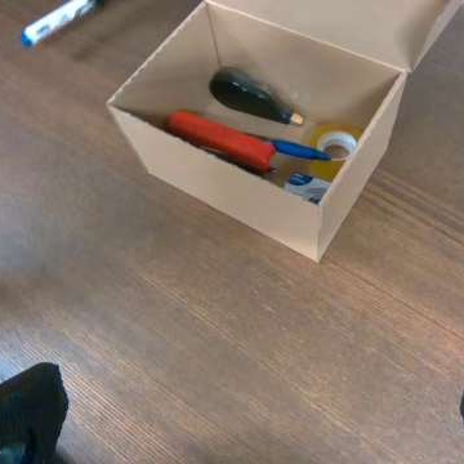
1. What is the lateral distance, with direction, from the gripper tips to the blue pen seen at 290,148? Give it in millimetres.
right: 21
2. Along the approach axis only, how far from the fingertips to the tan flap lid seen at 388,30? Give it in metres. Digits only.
0.307
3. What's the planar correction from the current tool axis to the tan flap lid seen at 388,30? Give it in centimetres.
right: 9.9, then up: 7.9
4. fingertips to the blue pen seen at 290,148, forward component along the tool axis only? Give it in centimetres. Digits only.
30.6
